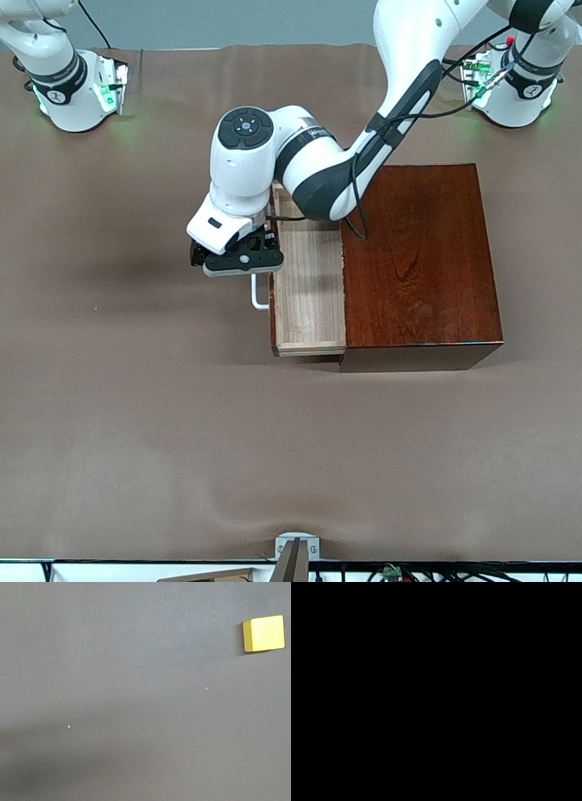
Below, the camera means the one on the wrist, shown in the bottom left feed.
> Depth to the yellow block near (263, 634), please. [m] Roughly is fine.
Measured from the camera, the yellow block near (263, 634) is 0.53 m away.
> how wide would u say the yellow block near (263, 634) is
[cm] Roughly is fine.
The width of the yellow block near (263, 634) is 6 cm.
